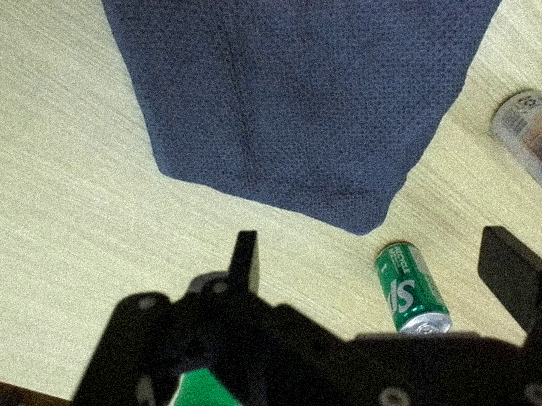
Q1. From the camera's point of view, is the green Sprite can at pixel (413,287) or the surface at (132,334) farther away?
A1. the green Sprite can at pixel (413,287)

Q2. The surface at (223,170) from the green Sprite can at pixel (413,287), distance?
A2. 23.0 centimeters

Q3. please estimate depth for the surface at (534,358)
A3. 7.5 centimeters

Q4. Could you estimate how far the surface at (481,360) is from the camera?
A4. 8.4 centimeters

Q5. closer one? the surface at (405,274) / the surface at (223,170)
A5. the surface at (223,170)

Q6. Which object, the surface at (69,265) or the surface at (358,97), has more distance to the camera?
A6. the surface at (69,265)

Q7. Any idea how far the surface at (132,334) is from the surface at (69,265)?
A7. 44.7 centimeters

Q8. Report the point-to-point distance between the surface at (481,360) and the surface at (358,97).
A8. 27.4 centimeters

